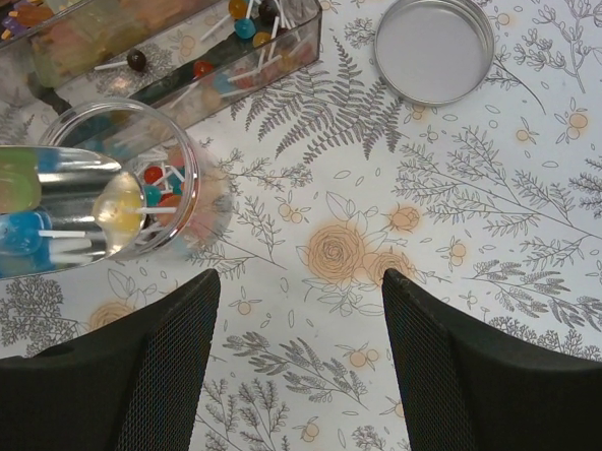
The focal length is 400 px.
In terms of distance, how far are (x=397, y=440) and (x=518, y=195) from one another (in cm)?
19.6

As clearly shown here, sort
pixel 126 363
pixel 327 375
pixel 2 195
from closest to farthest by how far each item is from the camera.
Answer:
1. pixel 126 363
2. pixel 2 195
3. pixel 327 375

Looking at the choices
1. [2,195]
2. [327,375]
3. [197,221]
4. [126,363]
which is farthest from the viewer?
[327,375]

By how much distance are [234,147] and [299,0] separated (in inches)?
4.30

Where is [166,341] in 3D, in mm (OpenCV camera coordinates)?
(-32, 27, 94)

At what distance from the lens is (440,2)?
0.30m

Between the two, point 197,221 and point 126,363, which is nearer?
point 126,363

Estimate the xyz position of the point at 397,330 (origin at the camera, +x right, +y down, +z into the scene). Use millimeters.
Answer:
(31, 34, 128)

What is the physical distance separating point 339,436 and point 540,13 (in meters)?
0.34

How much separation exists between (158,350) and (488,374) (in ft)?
0.22

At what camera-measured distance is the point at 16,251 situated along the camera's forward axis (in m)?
0.18

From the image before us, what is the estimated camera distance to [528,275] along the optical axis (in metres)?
0.28

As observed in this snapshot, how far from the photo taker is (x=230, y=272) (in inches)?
11.53

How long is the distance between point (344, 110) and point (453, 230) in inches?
4.68

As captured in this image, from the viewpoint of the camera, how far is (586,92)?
0.29 m

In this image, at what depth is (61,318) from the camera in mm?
296

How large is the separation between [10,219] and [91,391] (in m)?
0.16

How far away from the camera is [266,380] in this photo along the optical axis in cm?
28.6

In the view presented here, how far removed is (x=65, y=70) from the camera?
0.29 metres

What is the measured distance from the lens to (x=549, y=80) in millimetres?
292

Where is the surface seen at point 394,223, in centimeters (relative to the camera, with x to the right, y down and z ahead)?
(6.8, -0.1, 29.0)

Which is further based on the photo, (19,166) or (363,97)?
(363,97)

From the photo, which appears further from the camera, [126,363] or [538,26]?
[538,26]
